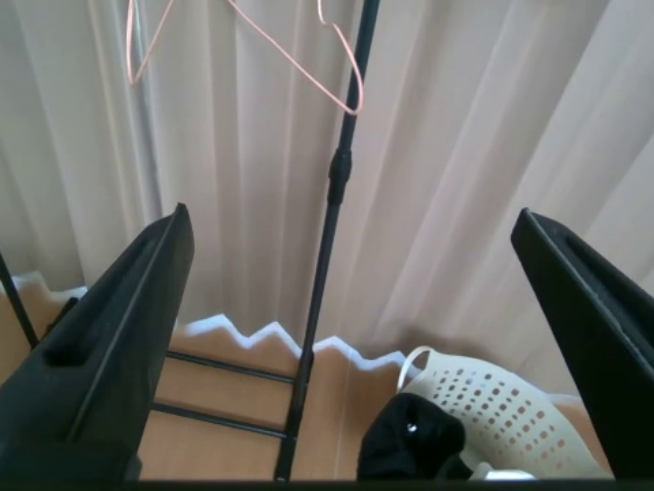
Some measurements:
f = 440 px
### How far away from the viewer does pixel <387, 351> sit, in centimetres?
136.8 cm

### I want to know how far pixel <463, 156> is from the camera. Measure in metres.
0.857 m

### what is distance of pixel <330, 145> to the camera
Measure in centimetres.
88.3 cm

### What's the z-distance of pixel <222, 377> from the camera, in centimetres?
126.8 cm

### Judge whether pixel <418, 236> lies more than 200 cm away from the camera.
no

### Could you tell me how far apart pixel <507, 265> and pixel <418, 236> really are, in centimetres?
22.5 cm

